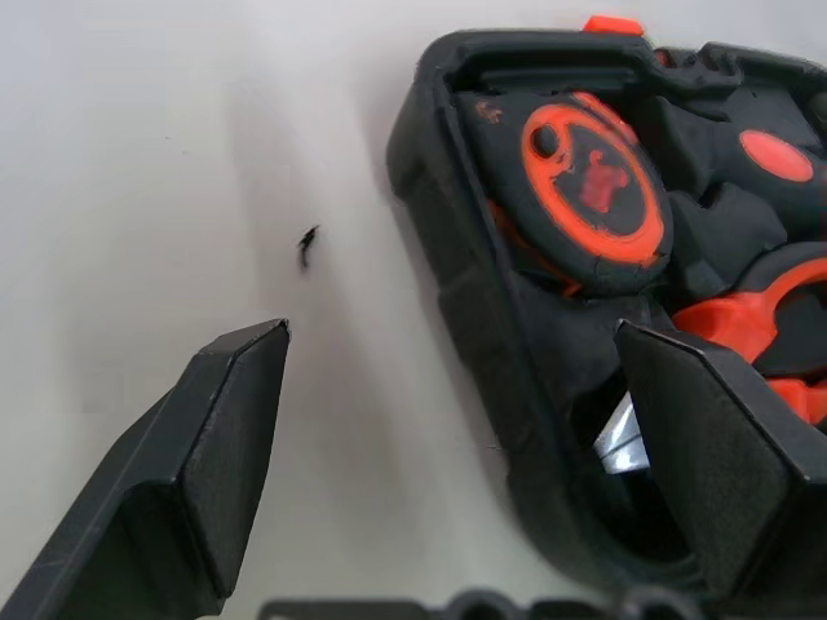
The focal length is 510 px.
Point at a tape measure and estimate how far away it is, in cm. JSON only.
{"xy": [566, 171], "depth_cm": 12.7}
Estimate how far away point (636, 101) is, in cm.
17.1
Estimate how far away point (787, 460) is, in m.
0.058
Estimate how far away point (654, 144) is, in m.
0.167
